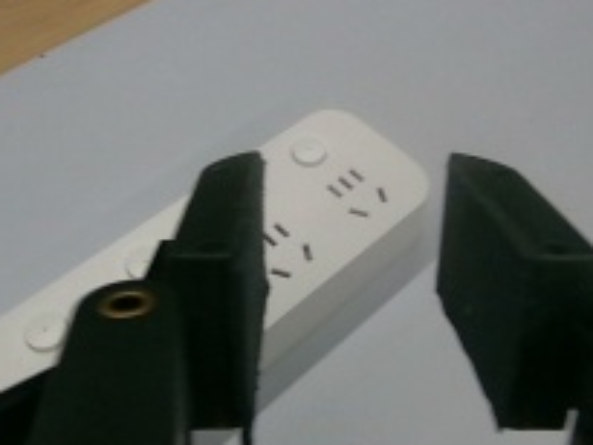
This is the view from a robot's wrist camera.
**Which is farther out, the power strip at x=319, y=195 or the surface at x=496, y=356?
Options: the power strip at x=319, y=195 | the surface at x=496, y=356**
the power strip at x=319, y=195

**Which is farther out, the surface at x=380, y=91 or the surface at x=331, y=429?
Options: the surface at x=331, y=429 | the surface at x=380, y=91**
the surface at x=380, y=91

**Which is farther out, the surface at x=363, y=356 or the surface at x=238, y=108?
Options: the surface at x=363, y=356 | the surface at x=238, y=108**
the surface at x=238, y=108

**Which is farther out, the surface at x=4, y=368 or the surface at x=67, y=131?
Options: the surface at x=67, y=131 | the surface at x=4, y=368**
the surface at x=67, y=131

